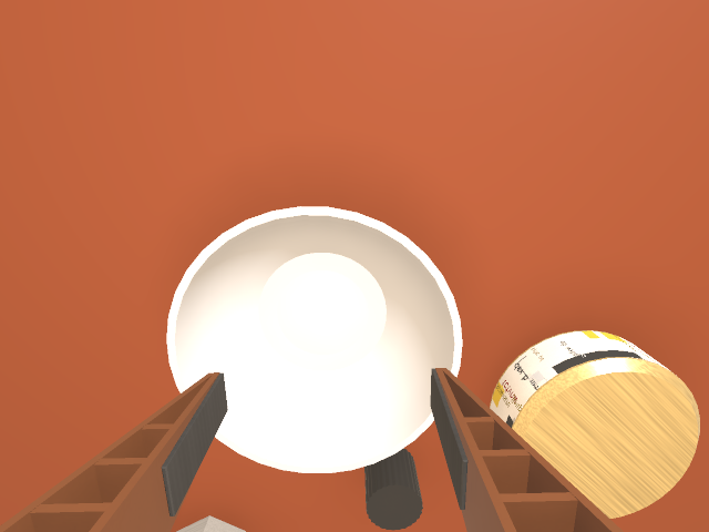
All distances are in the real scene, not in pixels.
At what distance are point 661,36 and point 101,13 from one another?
0.222 meters

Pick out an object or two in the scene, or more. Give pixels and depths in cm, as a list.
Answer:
- bowl [316,337]: 19.9 cm
- cap [393,491]: 19.5 cm
- can [602,417]: 17.5 cm

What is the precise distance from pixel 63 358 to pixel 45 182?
0.276 ft

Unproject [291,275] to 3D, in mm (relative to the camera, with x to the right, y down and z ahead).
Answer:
(-28, 4, 190)

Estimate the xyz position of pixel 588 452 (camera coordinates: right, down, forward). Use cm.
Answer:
(10.2, 8.1, 18.0)

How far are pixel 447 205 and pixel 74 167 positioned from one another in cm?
16.0

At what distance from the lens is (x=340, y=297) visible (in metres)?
0.193

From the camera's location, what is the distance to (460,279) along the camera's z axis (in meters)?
0.195

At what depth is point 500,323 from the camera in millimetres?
201

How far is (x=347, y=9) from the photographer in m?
0.164

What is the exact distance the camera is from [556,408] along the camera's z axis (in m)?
0.174

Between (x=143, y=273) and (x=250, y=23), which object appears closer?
(x=250, y=23)

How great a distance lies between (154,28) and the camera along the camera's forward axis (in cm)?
16.6

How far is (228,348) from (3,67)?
0.471 ft

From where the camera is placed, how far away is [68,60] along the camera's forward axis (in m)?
0.169

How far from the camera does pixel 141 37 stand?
0.167 m

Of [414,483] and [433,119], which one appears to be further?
[414,483]
